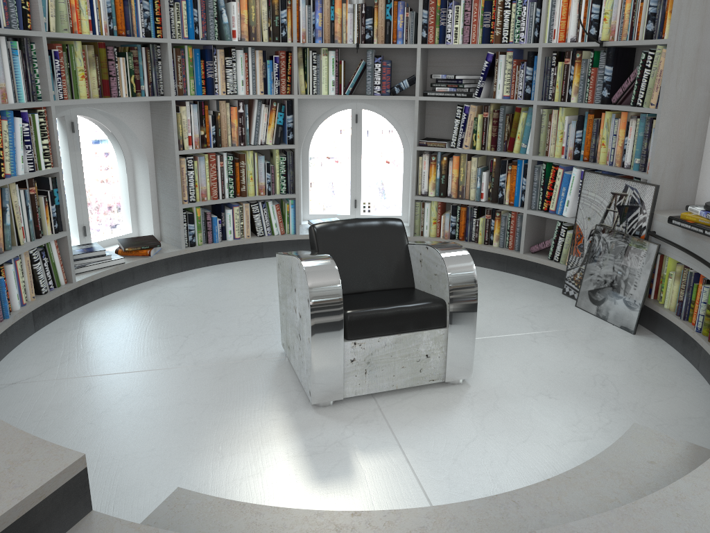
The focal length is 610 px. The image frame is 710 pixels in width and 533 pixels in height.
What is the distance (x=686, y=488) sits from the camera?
175 centimetres

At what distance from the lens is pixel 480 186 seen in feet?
15.4

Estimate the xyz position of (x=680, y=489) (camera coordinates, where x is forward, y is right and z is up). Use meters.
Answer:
(1.75, 0.93, -0.69)

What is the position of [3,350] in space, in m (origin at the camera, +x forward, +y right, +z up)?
(3.24, -1.85, -0.54)

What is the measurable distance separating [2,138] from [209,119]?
1569mm

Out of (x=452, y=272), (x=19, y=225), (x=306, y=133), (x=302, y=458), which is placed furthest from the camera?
(x=306, y=133)

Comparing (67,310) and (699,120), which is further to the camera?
(67,310)

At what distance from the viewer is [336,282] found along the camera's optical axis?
8.81 ft

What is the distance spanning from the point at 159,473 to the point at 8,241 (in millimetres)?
1762

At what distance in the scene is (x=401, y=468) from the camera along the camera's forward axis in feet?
7.81

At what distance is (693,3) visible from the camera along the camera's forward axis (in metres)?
3.35

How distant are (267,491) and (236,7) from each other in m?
3.45

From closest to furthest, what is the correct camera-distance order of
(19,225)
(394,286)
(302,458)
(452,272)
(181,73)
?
(302,458) < (452,272) < (394,286) < (19,225) < (181,73)

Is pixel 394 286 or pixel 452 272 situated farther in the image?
pixel 394 286

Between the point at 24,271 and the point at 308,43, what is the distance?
2.53 meters

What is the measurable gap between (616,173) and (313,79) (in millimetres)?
2305

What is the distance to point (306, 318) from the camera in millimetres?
2714

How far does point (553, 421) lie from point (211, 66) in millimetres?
3330

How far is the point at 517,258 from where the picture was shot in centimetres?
461

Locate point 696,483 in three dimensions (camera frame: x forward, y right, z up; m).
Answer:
(1.78, 0.99, -0.68)

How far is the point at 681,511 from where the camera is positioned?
5.46ft

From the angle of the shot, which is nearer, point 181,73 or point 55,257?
point 55,257

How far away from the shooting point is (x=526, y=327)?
369 cm
